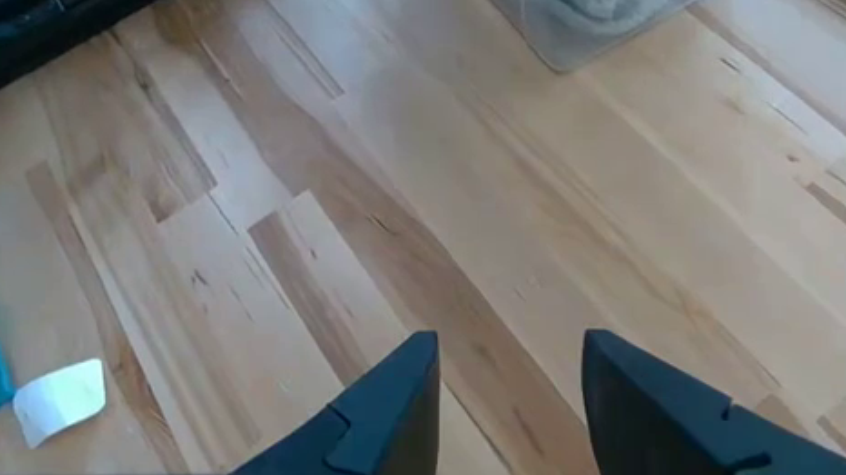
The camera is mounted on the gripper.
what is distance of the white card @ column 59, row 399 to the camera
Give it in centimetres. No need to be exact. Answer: 32 cm
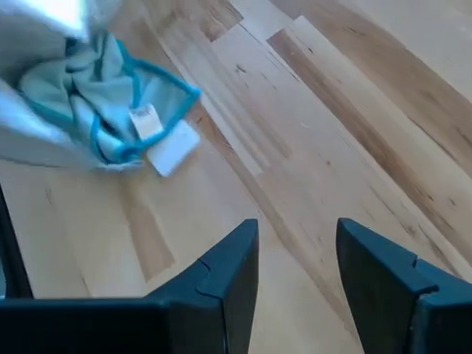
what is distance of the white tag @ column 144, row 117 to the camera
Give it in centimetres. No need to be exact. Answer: 31 cm
